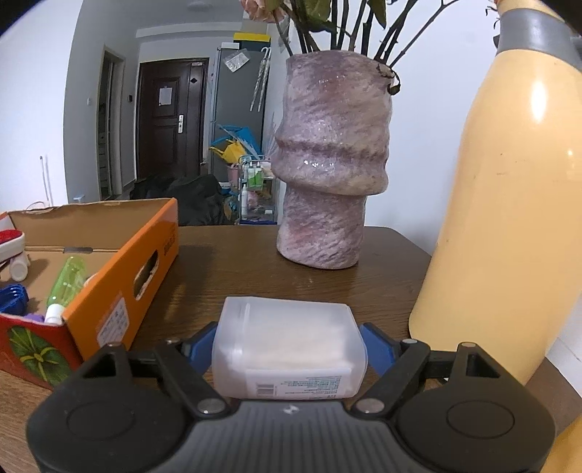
- What's the length of the vector from the surface at (184, 123) to the surface at (246, 137) in millimetres? Roughly is fine.
- Around 2394 millimeters
- Would you say the surface at (246, 137) or the surface at (184, 123) is farther from the camera?
- The surface at (184, 123)
- What is the depth value of the surface at (383, 146) in millimetres? Roughly is fine.
- Around 258 millimeters
- Guess how far the surface at (194, 115) is from the lens. Give it in millimetres. Roughly is fine.
- Around 3782 millimeters
- At what distance from the camera does the surface at (388, 96) appear in millimetres? Roughly is fine.
- Around 234 millimeters
- Camera-to-surface at (357, 106) range in millimetres? Roughly is fine.
- Around 226 millimeters
